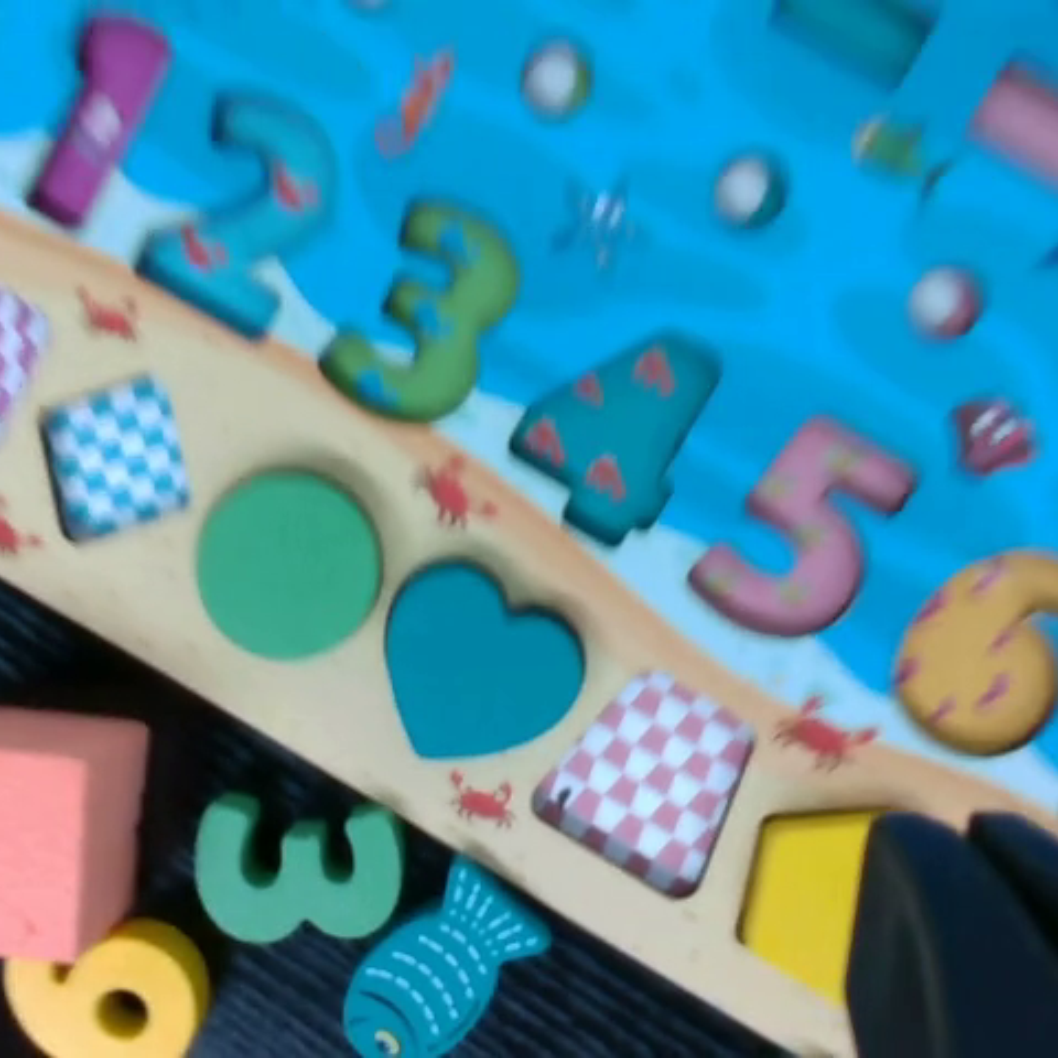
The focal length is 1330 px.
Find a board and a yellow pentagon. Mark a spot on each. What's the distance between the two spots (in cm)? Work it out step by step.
Board: at (693, 287), depth ≈ 24.0 cm
Yellow pentagon: at (803, 891), depth ≈ 23.9 cm
Offset in the image plane ≈ 11.0 cm
Depth offset = 24.0 - 23.9 = 0.1 cm
Total distance = √(offset in the image plane² + depth offset²) = √(11.0² + 0.1²) = 11.0 cm
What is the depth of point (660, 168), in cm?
23.9
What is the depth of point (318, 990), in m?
0.26
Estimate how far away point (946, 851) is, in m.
0.10
